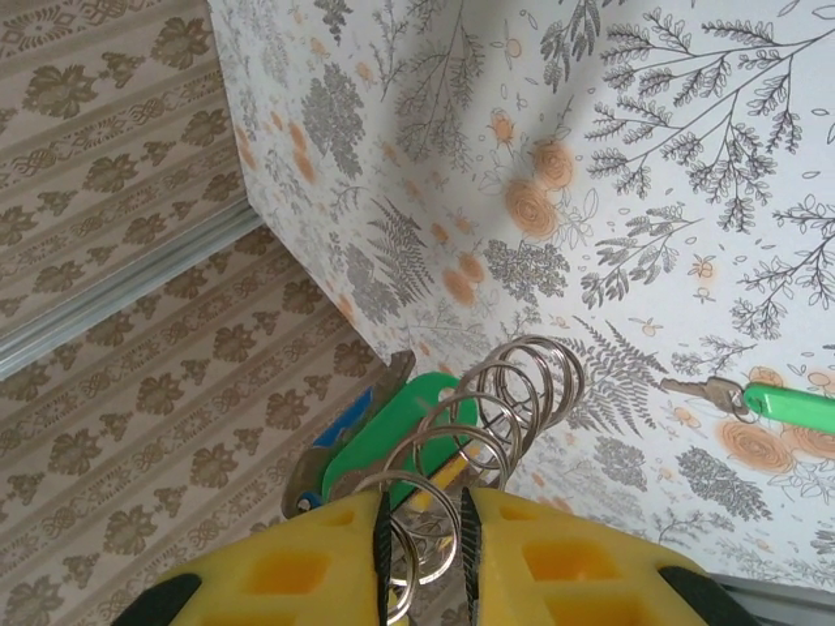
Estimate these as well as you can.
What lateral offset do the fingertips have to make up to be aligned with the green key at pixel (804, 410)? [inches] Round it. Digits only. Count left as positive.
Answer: -8
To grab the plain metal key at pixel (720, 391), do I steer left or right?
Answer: right
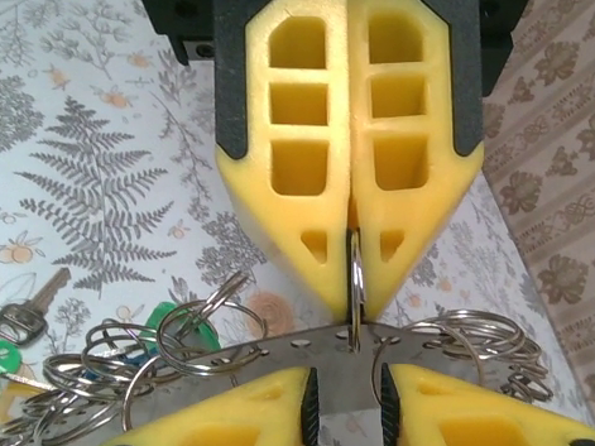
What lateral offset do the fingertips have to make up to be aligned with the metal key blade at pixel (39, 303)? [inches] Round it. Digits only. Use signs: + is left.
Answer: 7
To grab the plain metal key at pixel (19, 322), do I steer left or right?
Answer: left
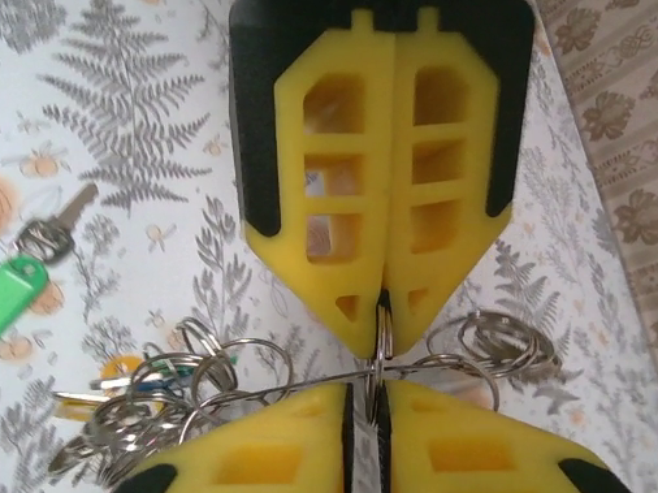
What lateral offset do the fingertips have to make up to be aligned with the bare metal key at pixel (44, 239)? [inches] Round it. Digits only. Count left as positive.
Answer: 6
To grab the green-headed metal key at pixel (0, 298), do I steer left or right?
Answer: left
